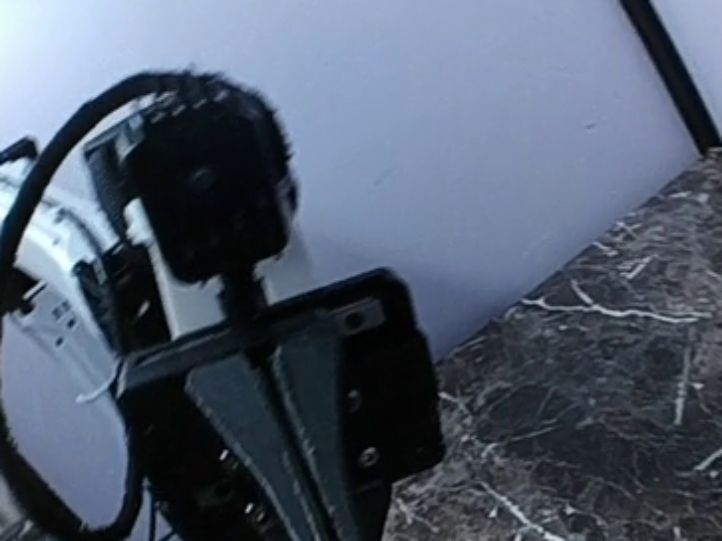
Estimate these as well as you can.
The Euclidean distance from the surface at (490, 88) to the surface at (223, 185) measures 70.6 centimeters.
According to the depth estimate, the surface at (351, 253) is 81.5 centimeters from the camera.
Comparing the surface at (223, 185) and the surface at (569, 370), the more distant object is the surface at (569, 370).
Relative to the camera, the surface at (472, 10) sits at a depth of 79.6 centimeters.
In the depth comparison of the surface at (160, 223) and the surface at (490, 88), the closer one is the surface at (160, 223).
